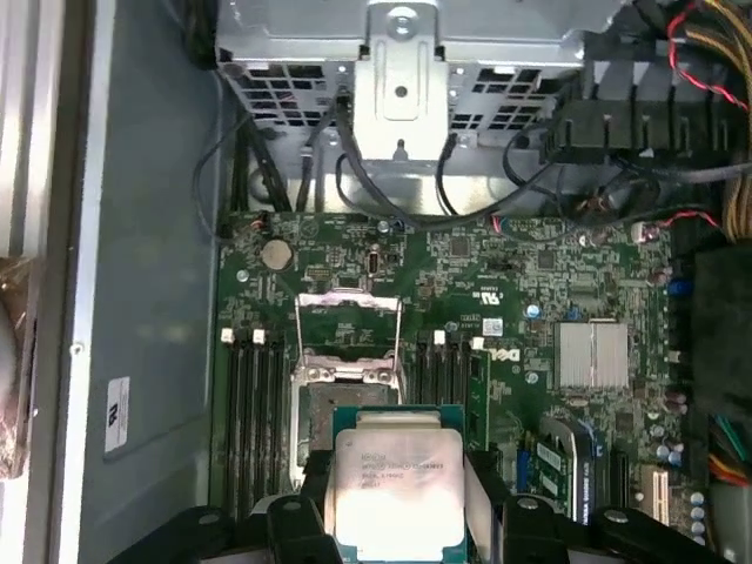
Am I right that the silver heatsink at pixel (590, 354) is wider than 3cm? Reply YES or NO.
YES
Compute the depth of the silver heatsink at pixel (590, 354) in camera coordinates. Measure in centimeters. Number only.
29.9
